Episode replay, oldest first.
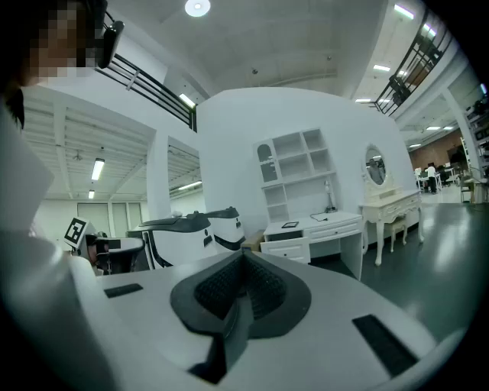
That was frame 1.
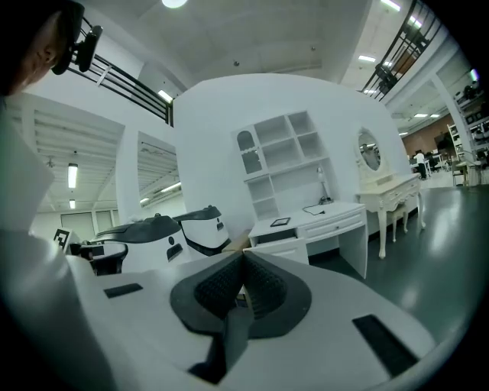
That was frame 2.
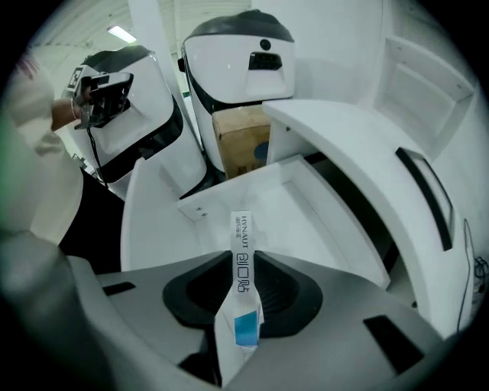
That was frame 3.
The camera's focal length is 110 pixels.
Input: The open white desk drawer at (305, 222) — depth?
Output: 0.24 m
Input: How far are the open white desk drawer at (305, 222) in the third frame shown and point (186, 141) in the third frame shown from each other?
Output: 0.64 m
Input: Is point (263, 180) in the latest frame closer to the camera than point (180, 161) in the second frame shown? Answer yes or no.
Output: yes
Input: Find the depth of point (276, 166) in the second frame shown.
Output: 1.43 m
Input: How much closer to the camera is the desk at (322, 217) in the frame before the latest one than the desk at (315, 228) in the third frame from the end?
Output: 0.15 m
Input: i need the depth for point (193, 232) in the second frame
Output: 1.00 m
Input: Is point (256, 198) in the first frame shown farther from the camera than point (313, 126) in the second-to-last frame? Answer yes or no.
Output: yes
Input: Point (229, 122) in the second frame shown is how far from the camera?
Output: 1.63 m
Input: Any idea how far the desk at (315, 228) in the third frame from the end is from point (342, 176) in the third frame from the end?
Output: 1.01 m
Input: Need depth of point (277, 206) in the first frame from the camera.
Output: 1.65 m
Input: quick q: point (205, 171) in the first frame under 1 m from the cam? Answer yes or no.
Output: no
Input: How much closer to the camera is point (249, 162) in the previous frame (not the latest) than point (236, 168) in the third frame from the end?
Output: 0.67 m
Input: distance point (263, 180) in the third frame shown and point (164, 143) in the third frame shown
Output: 0.59 m
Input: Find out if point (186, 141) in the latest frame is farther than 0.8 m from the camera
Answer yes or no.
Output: no
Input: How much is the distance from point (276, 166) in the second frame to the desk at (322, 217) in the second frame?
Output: 0.86 m
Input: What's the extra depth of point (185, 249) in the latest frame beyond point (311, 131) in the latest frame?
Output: 0.06 m
